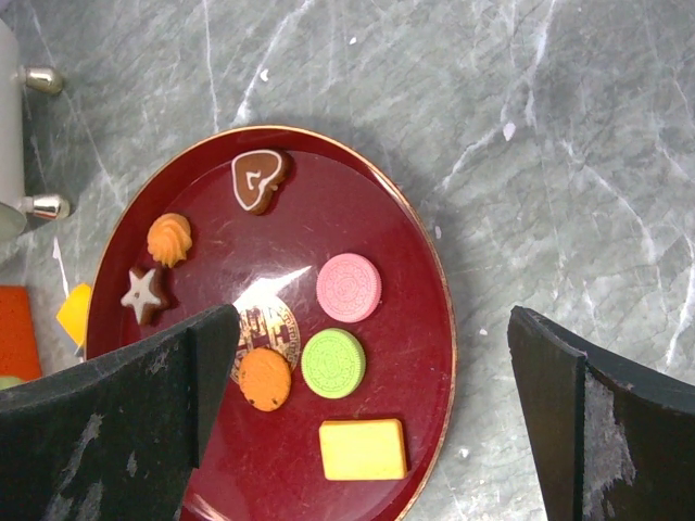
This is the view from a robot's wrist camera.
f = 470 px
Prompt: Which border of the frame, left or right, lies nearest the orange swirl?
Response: left

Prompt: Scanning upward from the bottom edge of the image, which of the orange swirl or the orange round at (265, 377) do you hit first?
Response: the orange round

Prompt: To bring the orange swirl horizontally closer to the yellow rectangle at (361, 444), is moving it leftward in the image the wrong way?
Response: yes

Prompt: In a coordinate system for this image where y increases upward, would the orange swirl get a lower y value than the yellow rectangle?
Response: no

